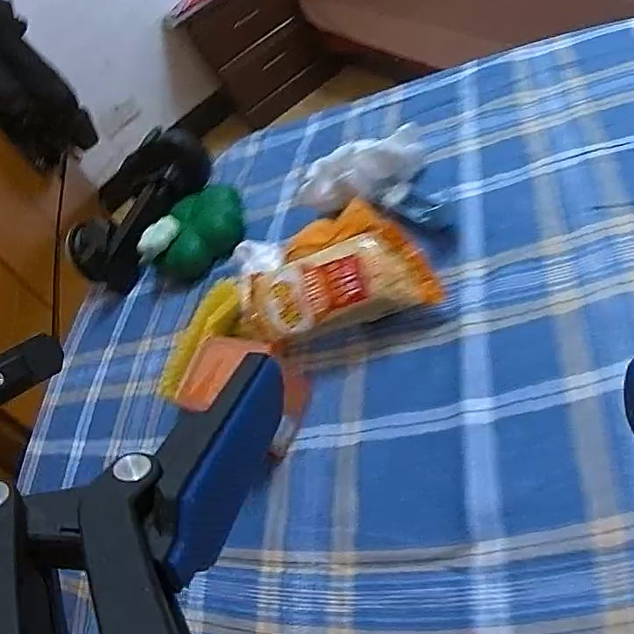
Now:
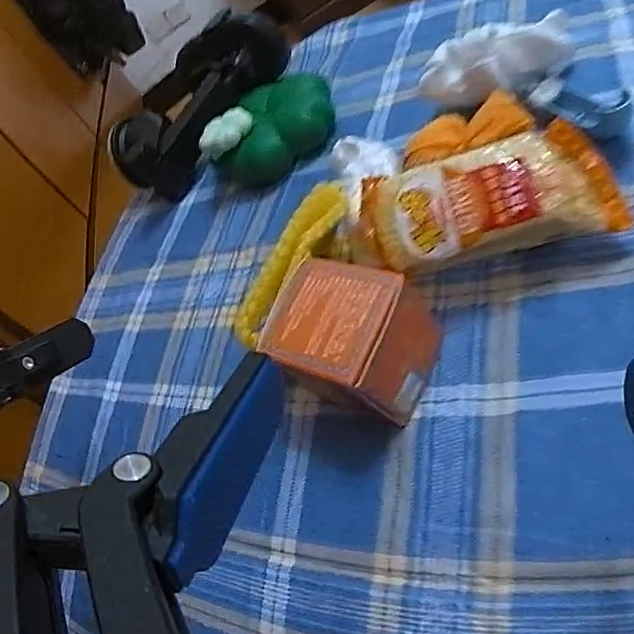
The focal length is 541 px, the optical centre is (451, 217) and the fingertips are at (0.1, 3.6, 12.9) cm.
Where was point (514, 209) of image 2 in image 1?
[350, 293]
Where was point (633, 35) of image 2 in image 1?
[477, 135]
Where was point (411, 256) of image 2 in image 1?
[279, 331]
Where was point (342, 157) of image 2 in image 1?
[242, 257]
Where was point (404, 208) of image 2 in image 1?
[275, 296]
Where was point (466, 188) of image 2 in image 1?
[316, 279]
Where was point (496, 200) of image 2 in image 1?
[337, 287]
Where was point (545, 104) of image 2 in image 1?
[394, 205]
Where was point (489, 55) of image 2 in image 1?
[349, 169]
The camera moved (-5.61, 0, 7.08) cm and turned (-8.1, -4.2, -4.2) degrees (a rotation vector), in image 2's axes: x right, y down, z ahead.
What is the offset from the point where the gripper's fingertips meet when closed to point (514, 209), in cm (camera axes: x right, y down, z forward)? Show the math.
Same point in image 1: (350, 293)
Lens distortion: small
Corrected for the turn = (350, 293) rotated by (8.1, 4.2, 4.2) degrees = (389, 210)
Disparity in x = 389 - 514 = -125 px
Pixels from centre = 389 - 451 = -62 px
Depth = (focal length × move right - pixels from centre × move ahead) / disparity = (541 × (-5.61) - (-62) × 7.08) / (-125) = (-3035.01 - (-438.96)) / (-125) = -2596.05 / (-125) = 20.8 cm
Right of the camera = (x - centre x) × depth / focal length = (514 - 451) × 20.8 / 541 = 2.4 cm
Down from the camera = (y - centre y) × depth / focal length = (209 - 217) × 20.8 / 541 = -0.3 cm
Offset = (right, down, depth) - fingertips = (2.4, -0.3, 20.8) - (0.1, 3.6, 12.9) = (2.3, -3.9, 7.9) cm
If I closed now, would that point be between the fingertips? no
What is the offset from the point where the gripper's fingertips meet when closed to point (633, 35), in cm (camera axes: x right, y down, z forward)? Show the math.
Same point in image 1: (477, 135)
Lens distortion: too large to triangulate
Estimated depth ≈ 29.6 cm
Right of the camera ≈ 10.8 cm
Down from the camera ≈ -10.8 cm
Offset = (right, down, depth) - fingertips = (10.8, -10.8, 29.6) - (0.1, 3.6, 12.9) = (10.7, -14.4, 16.7) cm
If I closed now, would that point be between the fingertips? no
